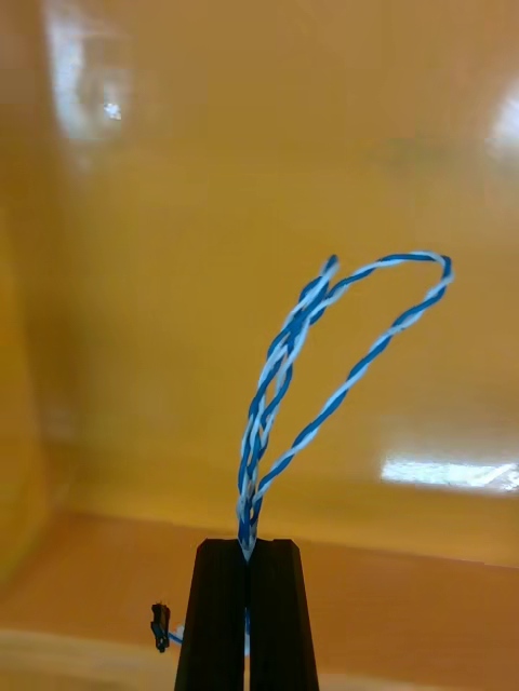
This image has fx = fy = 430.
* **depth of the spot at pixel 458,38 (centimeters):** 14.2
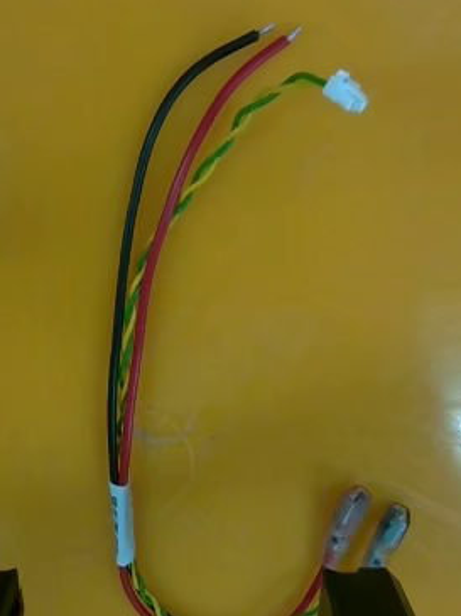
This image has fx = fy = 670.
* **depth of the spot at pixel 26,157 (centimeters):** 12.0
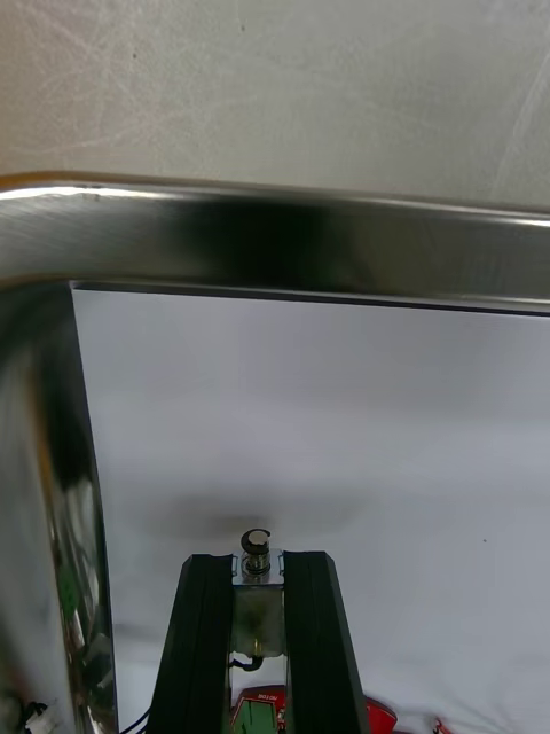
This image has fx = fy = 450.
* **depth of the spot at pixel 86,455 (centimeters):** 9.5
